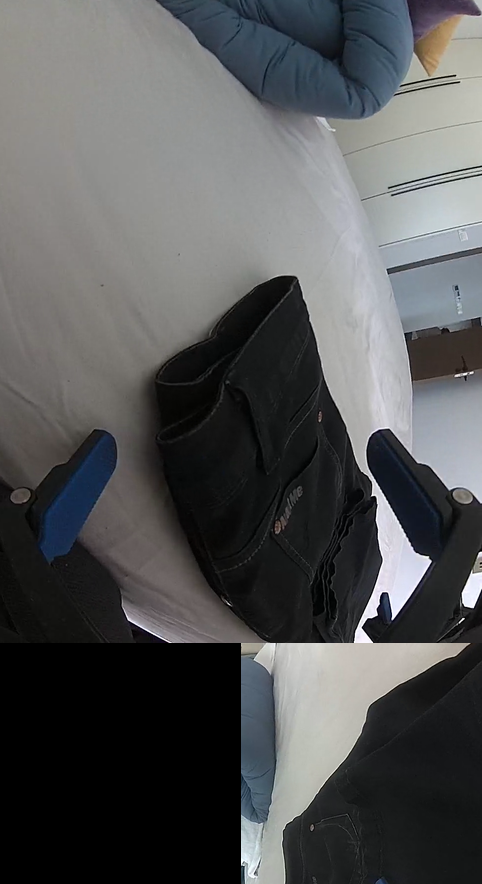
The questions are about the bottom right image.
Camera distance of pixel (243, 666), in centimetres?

99.5 centimetres

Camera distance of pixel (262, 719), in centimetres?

86.5 centimetres

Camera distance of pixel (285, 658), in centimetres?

84.1 centimetres

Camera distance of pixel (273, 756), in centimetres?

82.0 centimetres

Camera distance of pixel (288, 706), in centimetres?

70.1 centimetres

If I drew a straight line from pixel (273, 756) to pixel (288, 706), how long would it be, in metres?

0.207 metres

